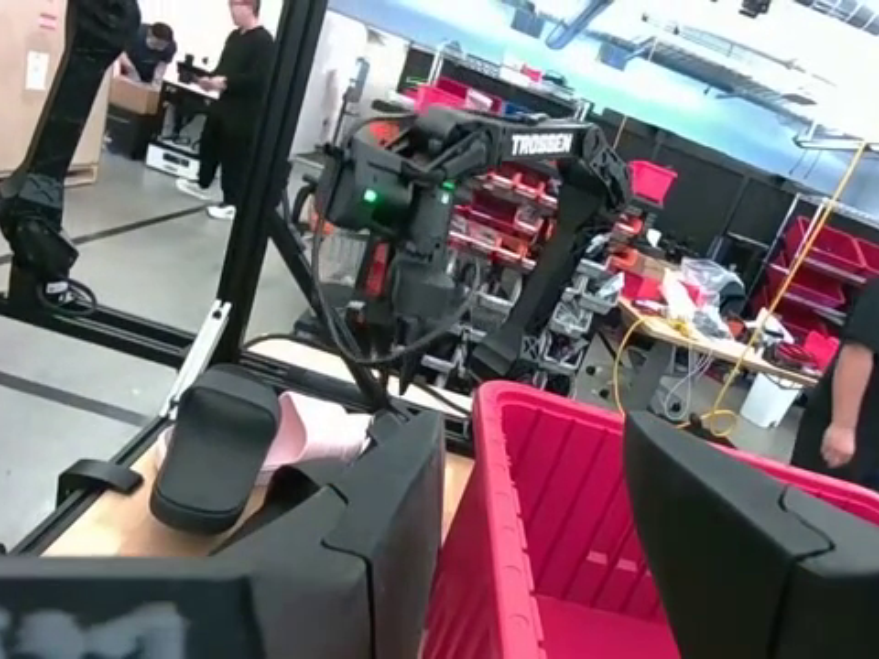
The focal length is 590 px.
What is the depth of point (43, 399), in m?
1.790
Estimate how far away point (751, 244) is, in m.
4.563
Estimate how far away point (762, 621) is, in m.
0.063
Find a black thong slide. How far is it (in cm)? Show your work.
Position in the image: (229, 412)
Opposite edges: (171, 433), (261, 469)
Size in the image = √((261 - 171)² + (469 - 433)²) = 97 px
Physical size ≈ 8.6 cm
Depth = focal length × physical size / size in the image = 590 × 8.6 / 97 = 52.3 cm
